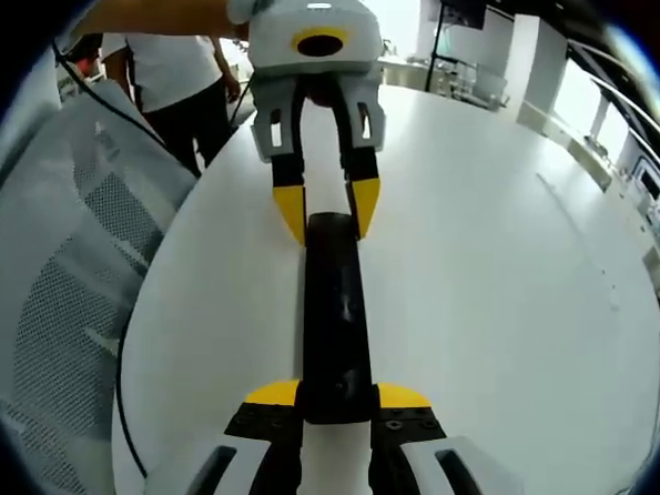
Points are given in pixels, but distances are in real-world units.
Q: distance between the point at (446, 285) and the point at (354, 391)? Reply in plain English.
Somewhere around 0.112 m.
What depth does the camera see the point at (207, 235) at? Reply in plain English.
Its depth is about 0.201 m.
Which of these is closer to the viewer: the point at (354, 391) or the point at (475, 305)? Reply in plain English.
The nearer one is the point at (354, 391).
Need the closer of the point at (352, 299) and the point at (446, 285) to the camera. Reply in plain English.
The point at (352, 299), I think.
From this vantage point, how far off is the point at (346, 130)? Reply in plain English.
Roughly 0.150 m.
